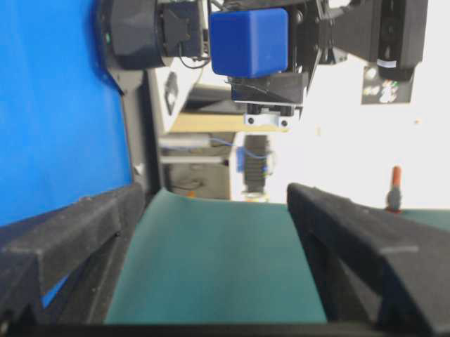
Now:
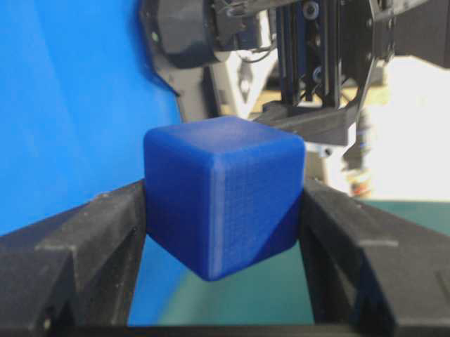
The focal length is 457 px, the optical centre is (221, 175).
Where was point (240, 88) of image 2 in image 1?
[166, 100]
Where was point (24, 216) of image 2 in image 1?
out of view
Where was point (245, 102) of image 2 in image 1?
[169, 114]
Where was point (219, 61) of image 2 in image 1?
[163, 65]
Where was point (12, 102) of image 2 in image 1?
out of view
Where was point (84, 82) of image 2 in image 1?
[49, 69]
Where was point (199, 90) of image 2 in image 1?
[136, 95]
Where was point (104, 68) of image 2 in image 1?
[64, 59]
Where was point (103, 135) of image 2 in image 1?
[61, 121]
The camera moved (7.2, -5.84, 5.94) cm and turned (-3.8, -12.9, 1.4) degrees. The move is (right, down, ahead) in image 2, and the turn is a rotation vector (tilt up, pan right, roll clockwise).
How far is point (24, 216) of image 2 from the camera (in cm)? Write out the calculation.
In image 1: out of view, so can't triangulate
Depth ≈ 44.7 cm
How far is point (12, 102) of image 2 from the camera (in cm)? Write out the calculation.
In image 1: out of view, so can't triangulate
Depth ≈ 43.3 cm
